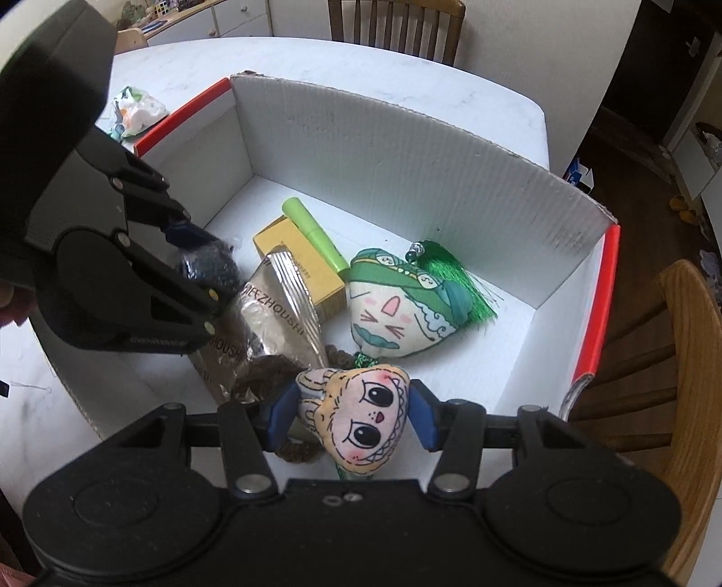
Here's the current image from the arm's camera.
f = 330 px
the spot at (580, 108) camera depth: 81.6 centimetres
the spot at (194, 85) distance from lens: 39.9 centimetres
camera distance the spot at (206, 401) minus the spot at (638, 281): -91.0 centimetres
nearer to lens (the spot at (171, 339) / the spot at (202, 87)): the spot at (171, 339)
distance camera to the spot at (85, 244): 9.5 centimetres
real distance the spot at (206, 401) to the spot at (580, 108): 132.3 centimetres
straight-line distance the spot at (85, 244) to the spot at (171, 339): 5.4 centimetres
